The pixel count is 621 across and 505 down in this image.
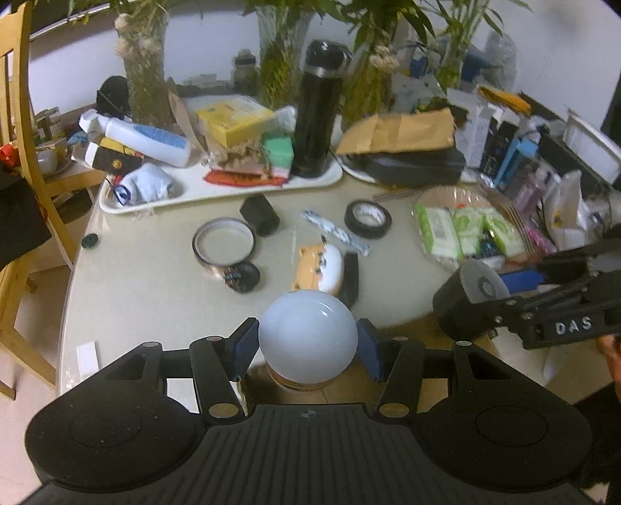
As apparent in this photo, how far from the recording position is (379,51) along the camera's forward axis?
0.38 m

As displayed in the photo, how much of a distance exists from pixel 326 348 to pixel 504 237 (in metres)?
0.44

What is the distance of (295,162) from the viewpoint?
471 mm

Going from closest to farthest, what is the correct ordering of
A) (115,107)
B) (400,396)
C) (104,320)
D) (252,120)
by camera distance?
(400,396), (104,320), (252,120), (115,107)

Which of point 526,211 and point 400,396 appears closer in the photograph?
point 400,396

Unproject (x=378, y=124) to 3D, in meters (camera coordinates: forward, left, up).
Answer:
(0.445, -0.120, 0.229)

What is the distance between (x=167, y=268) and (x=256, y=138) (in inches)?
9.18

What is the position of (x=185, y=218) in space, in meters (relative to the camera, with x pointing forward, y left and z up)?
(0.393, 0.179, 0.060)

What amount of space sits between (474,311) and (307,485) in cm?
17.2

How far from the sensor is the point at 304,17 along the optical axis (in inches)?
14.26

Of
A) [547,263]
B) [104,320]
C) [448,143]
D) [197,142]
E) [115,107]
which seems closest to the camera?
[547,263]

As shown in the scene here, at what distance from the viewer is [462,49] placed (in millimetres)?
505

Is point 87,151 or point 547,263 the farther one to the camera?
point 87,151

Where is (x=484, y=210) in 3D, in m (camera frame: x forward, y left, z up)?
(0.460, -0.327, 0.090)

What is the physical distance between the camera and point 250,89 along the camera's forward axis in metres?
0.76

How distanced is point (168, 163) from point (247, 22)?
2.221 ft

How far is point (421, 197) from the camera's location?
45.8 cm

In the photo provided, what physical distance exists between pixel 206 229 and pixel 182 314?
0.13 m

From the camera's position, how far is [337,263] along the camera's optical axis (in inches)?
12.47

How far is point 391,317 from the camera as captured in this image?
33.0 centimetres

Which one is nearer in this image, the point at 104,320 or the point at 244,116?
the point at 104,320

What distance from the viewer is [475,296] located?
0.18m

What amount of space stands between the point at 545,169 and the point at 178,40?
111.9 cm
